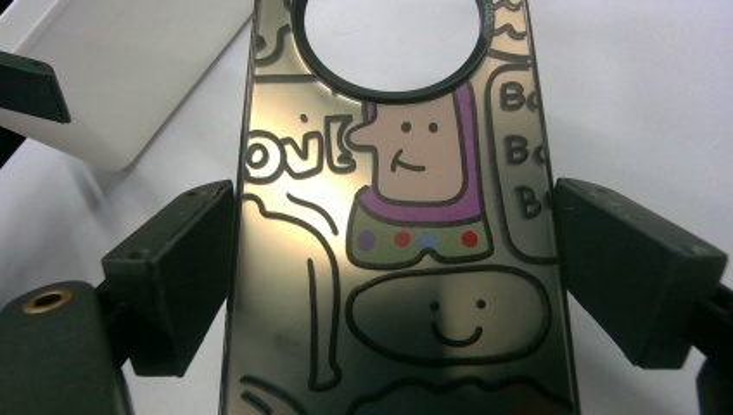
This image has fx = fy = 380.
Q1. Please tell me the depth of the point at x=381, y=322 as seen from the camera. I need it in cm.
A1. 7.9 centimeters

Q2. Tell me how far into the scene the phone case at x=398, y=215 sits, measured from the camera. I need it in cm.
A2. 8.1 centimeters

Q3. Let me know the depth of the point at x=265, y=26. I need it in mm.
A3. 95 millimeters

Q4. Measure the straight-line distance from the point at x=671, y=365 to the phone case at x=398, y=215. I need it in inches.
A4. 2.3 inches

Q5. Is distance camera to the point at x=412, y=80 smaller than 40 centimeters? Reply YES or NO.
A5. YES

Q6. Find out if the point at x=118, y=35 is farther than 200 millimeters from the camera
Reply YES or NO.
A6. YES

